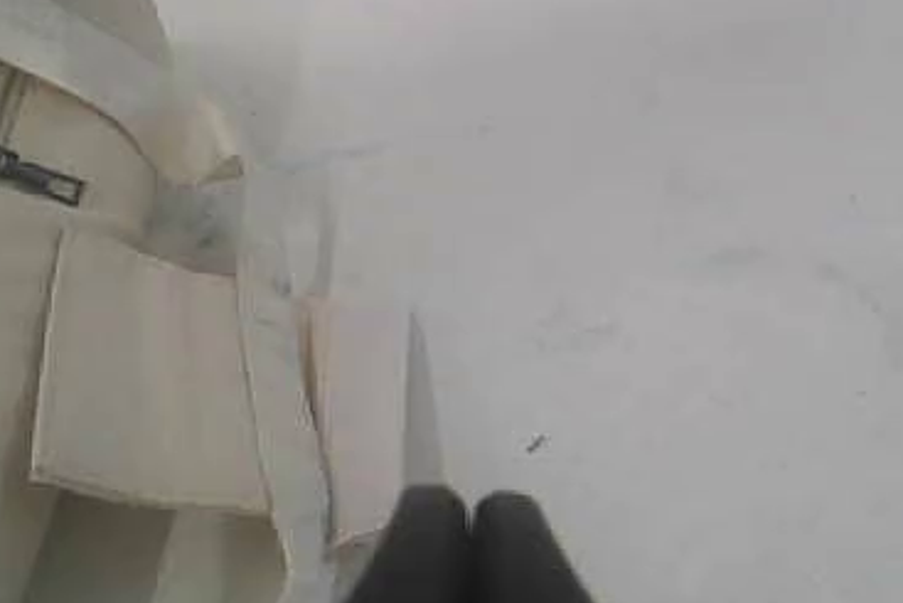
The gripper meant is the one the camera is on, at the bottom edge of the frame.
<question>How far do I shift left or right to line up with the handle wrap at (156, 372)? Reply in plain English.</question>
<answer>The lateral offset of the handle wrap at (156, 372) from the gripper fingertips is 8.6 centimeters to the left.</answer>
<question>How much distance separates the camera from the handle wrap at (156, 372)? Reply in plain English.</question>
<answer>The range from the camera to the handle wrap at (156, 372) is 34.6 centimeters.</answer>
